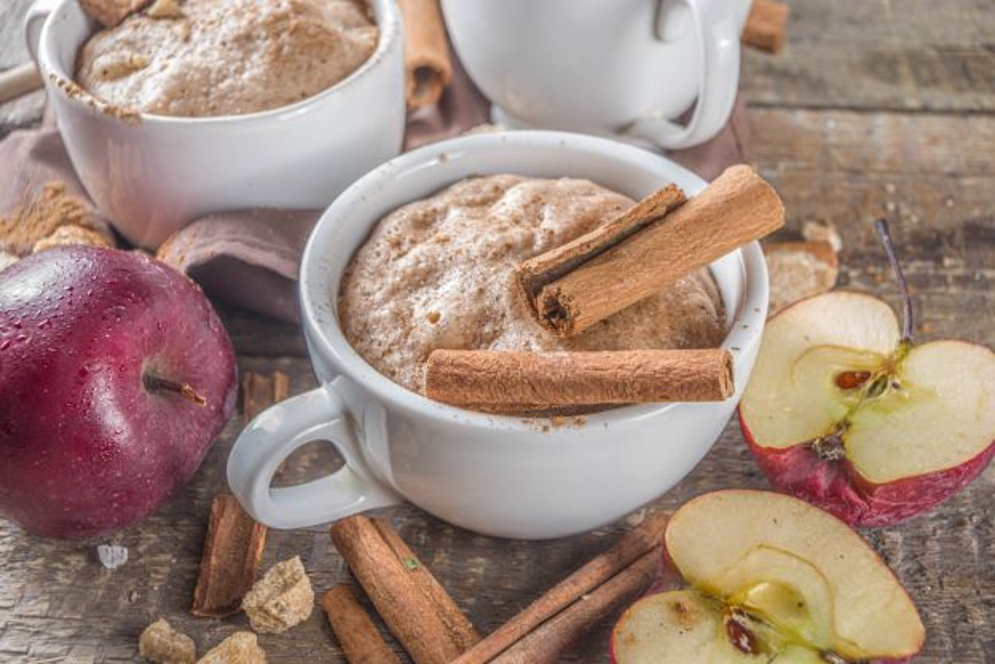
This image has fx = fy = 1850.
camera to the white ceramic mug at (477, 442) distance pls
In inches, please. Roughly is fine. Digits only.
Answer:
16
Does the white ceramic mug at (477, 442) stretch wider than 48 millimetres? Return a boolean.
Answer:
True
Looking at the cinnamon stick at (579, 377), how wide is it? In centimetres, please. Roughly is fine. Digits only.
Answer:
1
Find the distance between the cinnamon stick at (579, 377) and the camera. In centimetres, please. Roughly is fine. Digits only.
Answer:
42
